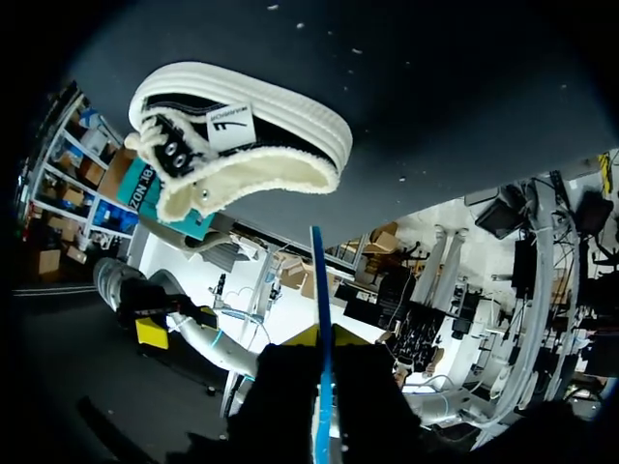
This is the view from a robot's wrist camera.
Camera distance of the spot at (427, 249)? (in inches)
roughly 94.3 in
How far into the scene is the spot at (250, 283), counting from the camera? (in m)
roughly 3.124 m
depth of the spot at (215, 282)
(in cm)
roughly 307.1 cm
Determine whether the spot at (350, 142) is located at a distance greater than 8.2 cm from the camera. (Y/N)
Y
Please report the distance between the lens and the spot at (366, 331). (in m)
roughly 3.284 m
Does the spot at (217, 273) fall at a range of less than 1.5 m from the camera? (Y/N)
N
